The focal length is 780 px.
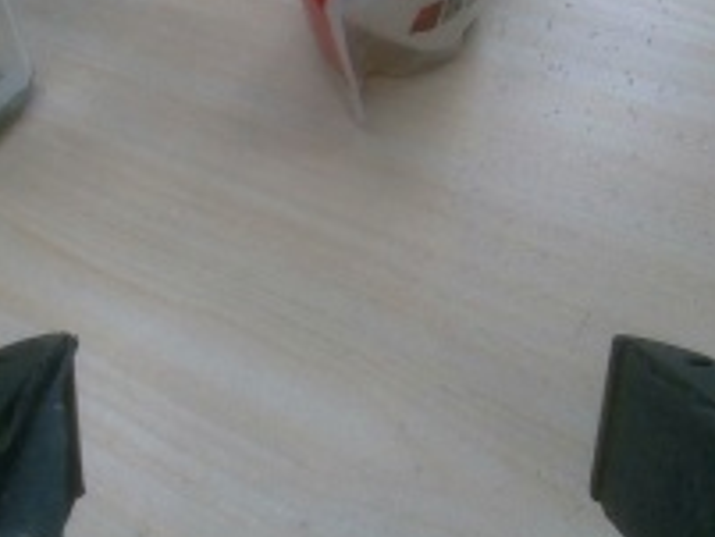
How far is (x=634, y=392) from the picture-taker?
96 millimetres

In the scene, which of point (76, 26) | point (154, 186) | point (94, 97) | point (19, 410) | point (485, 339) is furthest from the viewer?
point (76, 26)

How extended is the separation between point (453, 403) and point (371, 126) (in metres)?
0.088

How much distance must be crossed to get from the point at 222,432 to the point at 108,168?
0.087 meters

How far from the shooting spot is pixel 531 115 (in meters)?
0.219

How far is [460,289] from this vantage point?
18.1 cm

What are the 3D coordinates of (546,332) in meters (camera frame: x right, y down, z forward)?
(0.040, 0.014, 0.174)

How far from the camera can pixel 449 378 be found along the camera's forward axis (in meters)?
0.166

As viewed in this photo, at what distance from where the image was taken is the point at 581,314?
0.582ft

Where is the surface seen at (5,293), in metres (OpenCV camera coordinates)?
(-0.085, 0.006, 0.178)

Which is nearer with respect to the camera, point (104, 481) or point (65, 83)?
point (104, 481)

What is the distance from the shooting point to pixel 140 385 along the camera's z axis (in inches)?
6.40

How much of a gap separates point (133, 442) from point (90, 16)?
0.158 metres

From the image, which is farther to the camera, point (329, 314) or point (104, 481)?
point (329, 314)

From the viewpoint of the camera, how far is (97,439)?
15.4cm

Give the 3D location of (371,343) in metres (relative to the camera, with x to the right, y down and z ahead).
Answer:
(0.003, 0.017, 0.171)

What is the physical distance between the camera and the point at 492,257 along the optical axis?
18.7 cm

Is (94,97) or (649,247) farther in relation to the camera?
(94,97)

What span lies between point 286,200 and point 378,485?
0.080 metres

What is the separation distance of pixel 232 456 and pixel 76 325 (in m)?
0.051

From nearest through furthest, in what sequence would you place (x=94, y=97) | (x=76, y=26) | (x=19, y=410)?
(x=19, y=410)
(x=94, y=97)
(x=76, y=26)

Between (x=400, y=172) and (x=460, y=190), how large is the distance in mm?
16

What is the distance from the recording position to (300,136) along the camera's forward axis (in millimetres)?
213
